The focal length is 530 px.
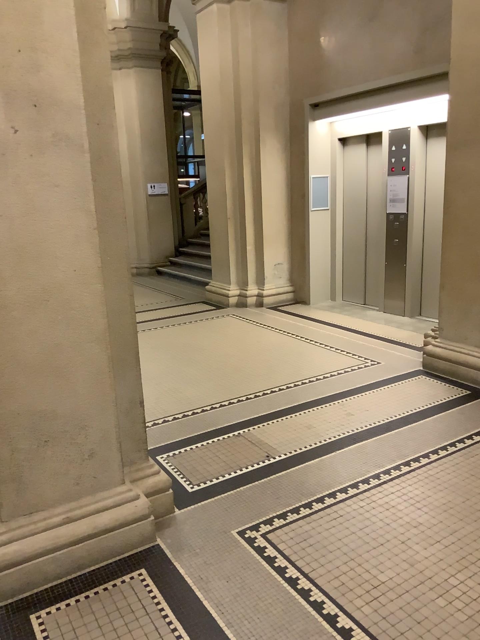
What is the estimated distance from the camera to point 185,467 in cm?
316

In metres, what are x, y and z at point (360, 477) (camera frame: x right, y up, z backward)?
(0.67, -0.92, -2.96)

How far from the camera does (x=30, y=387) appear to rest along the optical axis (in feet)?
7.13

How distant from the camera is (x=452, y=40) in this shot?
4.06 metres

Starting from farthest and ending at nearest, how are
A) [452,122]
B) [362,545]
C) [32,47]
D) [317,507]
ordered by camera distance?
[452,122] → [317,507] → [362,545] → [32,47]

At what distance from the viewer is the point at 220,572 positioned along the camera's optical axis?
2262mm

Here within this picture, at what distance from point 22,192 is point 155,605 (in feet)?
5.53

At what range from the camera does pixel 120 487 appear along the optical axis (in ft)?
8.13

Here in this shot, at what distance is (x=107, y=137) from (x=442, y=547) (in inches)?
92.1

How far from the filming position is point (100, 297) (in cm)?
227

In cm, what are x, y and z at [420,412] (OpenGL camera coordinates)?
(127, -70, -372)

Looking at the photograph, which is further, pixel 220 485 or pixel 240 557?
pixel 220 485

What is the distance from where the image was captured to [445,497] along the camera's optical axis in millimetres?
2723

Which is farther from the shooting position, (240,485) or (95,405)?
(240,485)

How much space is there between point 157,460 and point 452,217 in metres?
2.93

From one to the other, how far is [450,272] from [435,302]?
2.18 ft

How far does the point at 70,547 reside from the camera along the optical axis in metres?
2.30

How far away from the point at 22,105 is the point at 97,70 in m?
0.44

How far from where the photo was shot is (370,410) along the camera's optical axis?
12.6 ft

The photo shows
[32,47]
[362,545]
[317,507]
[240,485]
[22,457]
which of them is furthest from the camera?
[240,485]

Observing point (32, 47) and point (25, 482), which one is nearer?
point (32, 47)

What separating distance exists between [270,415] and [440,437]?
1.16 m

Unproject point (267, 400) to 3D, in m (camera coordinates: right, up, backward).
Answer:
(0.22, -0.68, -4.13)
